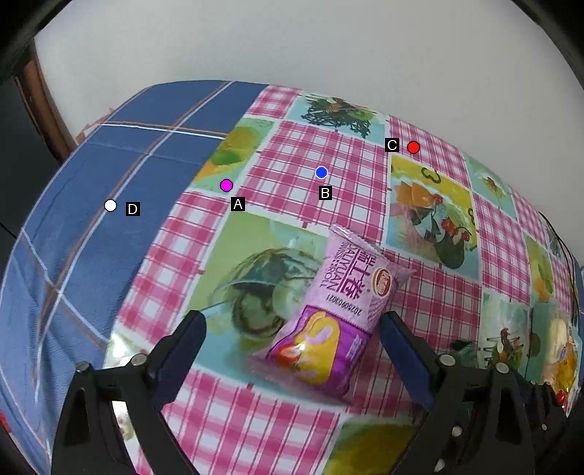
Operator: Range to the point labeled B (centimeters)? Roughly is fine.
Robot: 19
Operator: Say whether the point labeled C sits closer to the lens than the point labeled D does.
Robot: No
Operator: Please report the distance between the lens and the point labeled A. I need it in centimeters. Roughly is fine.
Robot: 18
